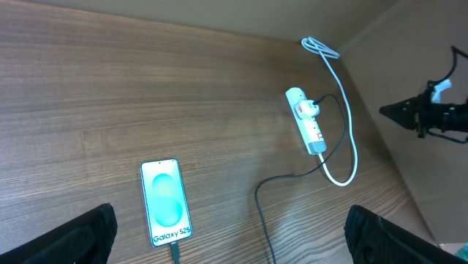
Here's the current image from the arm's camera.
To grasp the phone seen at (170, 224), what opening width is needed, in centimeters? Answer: About 7.0 centimeters.
